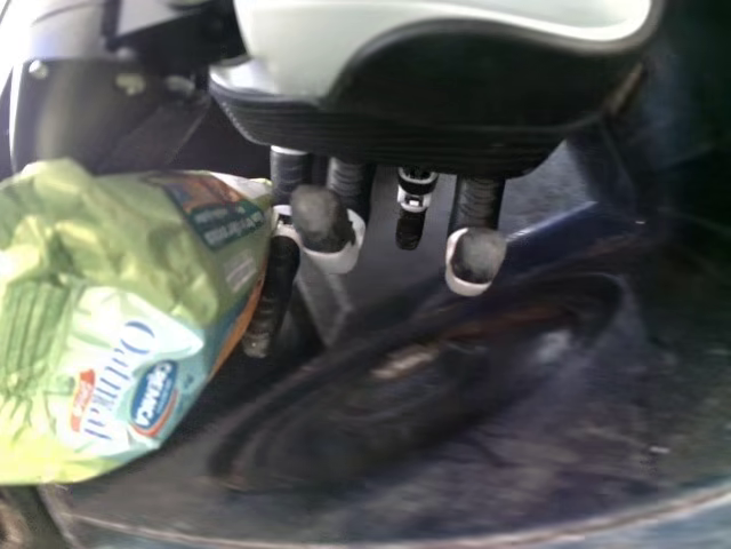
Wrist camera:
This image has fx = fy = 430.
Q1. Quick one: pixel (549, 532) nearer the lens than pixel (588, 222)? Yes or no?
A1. yes

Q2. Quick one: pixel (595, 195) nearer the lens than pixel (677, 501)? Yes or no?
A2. no

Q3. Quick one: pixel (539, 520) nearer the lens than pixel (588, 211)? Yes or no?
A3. yes

